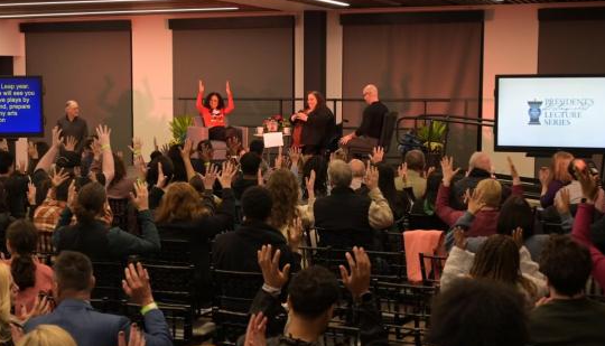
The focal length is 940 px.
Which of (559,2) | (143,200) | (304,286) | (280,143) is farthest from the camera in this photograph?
(559,2)

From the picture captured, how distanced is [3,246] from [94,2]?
29.5 feet

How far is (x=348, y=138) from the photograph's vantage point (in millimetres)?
12713

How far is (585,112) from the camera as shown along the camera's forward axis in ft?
31.4

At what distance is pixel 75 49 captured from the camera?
61.7 feet

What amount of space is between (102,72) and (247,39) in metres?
3.22

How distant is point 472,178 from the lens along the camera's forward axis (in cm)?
758

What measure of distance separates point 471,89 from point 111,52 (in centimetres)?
723

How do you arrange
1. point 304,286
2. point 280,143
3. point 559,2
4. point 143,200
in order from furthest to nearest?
point 559,2, point 280,143, point 143,200, point 304,286

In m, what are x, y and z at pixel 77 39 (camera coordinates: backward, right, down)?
(-18.76, -4.53, -2.69)

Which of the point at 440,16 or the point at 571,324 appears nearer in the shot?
the point at 571,324

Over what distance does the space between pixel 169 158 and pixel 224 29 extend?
9.28m

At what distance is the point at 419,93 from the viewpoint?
1624 cm

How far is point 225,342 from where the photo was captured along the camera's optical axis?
434 cm

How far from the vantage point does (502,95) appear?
9.98 meters

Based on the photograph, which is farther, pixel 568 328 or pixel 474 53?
pixel 474 53

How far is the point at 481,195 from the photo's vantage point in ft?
19.1

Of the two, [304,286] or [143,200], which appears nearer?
[304,286]

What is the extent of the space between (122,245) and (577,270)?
279 cm

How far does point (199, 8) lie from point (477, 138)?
5.25 metres

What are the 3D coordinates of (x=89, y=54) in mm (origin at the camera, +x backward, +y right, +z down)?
(-18692, -4287, -2386)

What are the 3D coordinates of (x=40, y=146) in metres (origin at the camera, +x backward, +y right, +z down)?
(-11.02, -3.10, -0.32)

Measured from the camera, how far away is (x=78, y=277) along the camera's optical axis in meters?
3.76
